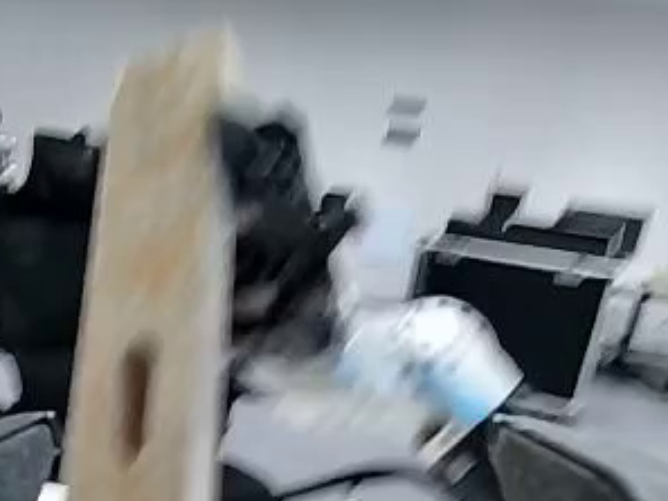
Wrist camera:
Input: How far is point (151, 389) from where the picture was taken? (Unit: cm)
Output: about 17.2 cm
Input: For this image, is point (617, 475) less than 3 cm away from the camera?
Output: no
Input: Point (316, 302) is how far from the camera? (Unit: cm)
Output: about 27.1 cm
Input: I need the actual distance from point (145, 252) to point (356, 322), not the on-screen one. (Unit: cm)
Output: about 16.0 cm
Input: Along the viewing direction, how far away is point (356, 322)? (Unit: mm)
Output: about 329 mm
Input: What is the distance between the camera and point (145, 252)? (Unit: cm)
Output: about 18.7 cm
